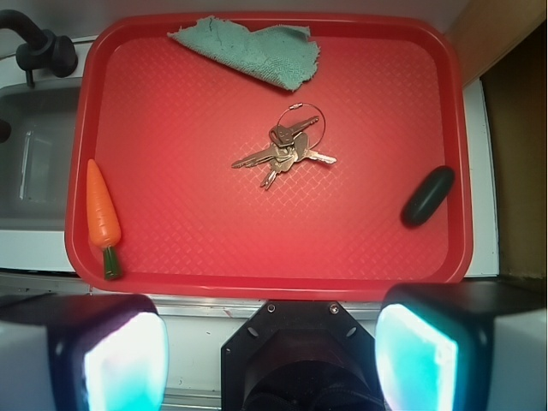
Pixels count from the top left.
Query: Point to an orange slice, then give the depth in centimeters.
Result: Not in frame
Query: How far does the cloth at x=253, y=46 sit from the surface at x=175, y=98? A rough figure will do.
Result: About 10 centimetres
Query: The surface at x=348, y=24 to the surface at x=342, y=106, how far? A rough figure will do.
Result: About 9 centimetres
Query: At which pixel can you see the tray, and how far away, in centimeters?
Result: x=171, y=248, 30 centimetres
